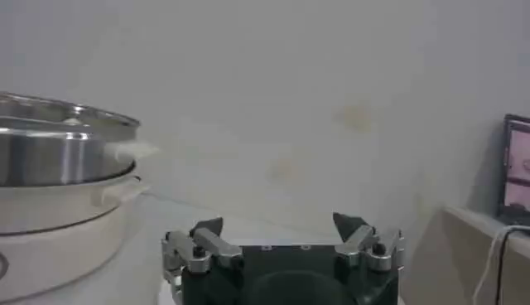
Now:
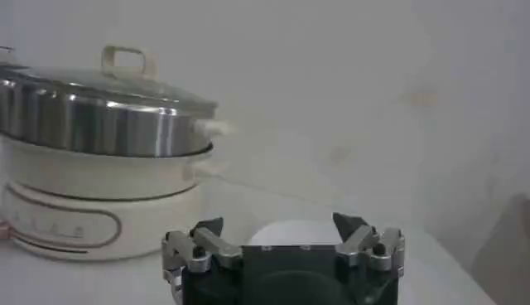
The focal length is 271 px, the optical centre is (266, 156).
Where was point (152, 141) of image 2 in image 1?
[58, 167]
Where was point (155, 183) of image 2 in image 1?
[59, 212]
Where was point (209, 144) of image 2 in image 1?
[131, 165]
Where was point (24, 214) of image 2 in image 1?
out of view
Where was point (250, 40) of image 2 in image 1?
[193, 59]
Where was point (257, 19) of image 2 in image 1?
[200, 39]
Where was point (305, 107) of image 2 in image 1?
[247, 127]
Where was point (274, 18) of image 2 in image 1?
[217, 39]
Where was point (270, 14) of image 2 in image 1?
[212, 35]
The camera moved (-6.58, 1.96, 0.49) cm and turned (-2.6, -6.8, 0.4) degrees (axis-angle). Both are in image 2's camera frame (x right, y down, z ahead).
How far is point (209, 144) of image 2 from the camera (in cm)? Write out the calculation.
Same point in image 1: (131, 165)
Lens distortion: small
Without the rotation = (131, 165) rotated by (2.6, 6.8, -0.4) degrees = (169, 153)
Disparity in x = 169 - 209 = -40 px
Pixels from centre = 169 - 266 = -97 px
Depth = (focal length · move right - pixels from centre · move ahead) / disparity = (271 · (-6.58) - (-97) · 0.49) / (-40) = (-1783.18 - (-47.53)) / (-40) = -1735.65 / (-40) = 43.4 cm
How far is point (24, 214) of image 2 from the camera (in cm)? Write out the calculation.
Same point in image 1: out of view, so can't triangulate
Estimated depth ≈ 32.2 cm
